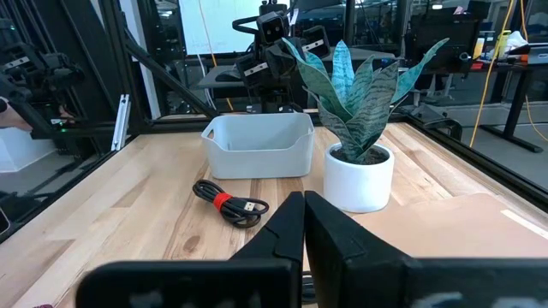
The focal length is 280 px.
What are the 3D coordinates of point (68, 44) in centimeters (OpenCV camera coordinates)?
(-182.5, -95.1, 236.5)

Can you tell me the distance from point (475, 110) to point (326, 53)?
3664 millimetres

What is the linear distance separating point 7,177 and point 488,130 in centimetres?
478.9

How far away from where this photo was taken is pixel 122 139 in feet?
2.190

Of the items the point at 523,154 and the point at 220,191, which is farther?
the point at 523,154

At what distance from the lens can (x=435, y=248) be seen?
31.2cm

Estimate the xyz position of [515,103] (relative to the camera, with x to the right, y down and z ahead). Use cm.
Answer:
(236.8, -50.2, 274.8)

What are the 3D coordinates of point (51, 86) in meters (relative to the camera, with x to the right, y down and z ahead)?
(-0.582, -0.171, 0.697)

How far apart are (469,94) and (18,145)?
16.032 ft

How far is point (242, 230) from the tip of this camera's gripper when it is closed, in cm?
27.6

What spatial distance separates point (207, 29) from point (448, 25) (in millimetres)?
2298

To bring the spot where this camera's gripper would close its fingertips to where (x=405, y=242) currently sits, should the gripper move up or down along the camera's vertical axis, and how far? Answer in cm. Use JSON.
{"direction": "down", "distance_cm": 8.5}

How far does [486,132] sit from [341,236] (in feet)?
12.276

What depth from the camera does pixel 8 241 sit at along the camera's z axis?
1.169 feet

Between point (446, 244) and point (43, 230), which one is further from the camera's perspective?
point (43, 230)

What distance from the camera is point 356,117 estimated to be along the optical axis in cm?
34.2

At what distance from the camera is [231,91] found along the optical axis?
3.544 feet

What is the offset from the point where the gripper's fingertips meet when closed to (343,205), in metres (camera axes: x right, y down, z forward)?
(0.081, 0.056, 0.287)

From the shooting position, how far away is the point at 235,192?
0.456 meters

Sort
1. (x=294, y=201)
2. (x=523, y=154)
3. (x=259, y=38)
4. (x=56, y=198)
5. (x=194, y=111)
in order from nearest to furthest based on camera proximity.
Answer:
(x=294, y=201) < (x=56, y=198) < (x=259, y=38) < (x=194, y=111) < (x=523, y=154)

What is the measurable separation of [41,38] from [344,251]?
299.9 centimetres

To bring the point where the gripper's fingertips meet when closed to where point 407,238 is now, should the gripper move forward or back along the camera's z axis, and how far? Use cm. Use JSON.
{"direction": "forward", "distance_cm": 21.7}

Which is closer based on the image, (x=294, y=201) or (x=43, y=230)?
(x=294, y=201)

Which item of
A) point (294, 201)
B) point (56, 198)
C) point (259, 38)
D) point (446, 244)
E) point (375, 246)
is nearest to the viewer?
point (375, 246)

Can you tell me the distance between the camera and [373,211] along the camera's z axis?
39.3 cm

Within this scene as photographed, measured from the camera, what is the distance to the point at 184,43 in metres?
3.155

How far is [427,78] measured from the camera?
3.133 meters
